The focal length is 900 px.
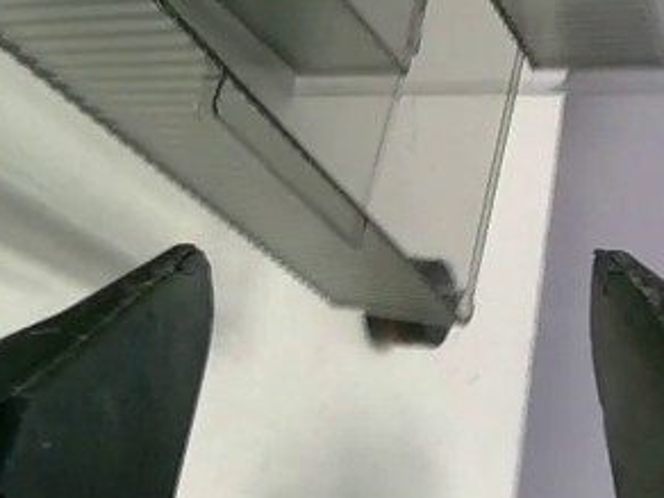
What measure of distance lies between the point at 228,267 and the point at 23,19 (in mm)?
188

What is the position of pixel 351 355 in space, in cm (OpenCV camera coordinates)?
(1.0, 5.1, 44.2)

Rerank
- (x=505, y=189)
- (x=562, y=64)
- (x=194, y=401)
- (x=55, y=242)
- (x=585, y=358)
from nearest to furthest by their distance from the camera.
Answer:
(x=194, y=401) → (x=55, y=242) → (x=562, y=64) → (x=505, y=189) → (x=585, y=358)

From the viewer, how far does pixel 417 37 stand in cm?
34.7

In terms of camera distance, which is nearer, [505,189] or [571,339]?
[505,189]

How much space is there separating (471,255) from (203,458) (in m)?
0.126

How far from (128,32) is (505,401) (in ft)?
1.747

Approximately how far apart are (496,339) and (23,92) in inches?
17.02

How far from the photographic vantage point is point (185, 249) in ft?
0.477

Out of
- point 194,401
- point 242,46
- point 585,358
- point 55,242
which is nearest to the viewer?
point 194,401

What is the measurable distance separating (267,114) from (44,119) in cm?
10.8

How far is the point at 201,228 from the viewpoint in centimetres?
33.5

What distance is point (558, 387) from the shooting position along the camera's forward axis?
0.759 meters

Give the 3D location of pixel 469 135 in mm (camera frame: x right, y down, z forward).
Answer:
(52, -42, 328)

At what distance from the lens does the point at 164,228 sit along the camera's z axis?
317mm

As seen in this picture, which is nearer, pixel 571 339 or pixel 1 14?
pixel 1 14

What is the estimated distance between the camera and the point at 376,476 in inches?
18.55

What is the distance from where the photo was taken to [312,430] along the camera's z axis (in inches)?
16.22

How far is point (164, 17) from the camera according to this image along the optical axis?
0.505 feet

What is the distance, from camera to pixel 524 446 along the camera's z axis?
2.479ft

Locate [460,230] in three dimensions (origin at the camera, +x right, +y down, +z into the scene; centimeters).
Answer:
(4.6, -0.7, 31.4)

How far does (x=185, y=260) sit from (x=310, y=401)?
276 millimetres

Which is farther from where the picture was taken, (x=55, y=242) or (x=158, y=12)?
(x=55, y=242)
